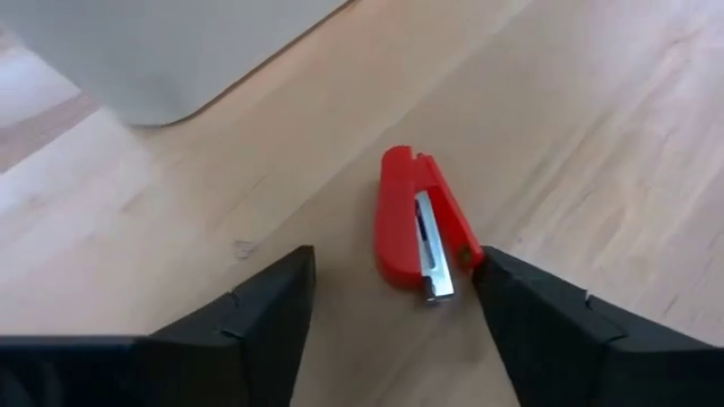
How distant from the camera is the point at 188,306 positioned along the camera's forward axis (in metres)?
0.092

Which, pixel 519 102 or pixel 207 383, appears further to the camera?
pixel 519 102

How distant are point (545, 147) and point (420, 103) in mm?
38

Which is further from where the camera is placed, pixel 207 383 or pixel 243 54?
pixel 243 54

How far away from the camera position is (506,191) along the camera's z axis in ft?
0.326

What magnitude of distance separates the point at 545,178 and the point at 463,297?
0.137 ft

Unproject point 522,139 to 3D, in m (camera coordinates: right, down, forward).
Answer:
(0.045, -0.019, 0.104)

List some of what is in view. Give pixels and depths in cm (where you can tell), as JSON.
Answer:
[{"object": "small red stapler", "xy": [415, 226]}, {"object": "wooden table", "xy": [588, 135], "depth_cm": 10.4}]

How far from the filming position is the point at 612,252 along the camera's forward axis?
93mm

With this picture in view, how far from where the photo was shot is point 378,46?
0.118 meters

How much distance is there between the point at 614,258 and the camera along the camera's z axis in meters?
0.092

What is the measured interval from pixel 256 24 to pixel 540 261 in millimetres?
114

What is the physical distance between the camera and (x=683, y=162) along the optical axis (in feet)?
0.329

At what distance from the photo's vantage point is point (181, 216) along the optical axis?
0.100m

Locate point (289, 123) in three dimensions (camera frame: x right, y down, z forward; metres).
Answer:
(-0.022, -0.025, 0.109)

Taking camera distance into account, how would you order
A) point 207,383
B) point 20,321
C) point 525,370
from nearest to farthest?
point 207,383, point 525,370, point 20,321

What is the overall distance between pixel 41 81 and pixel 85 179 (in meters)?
0.042

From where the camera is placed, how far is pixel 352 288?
89 mm
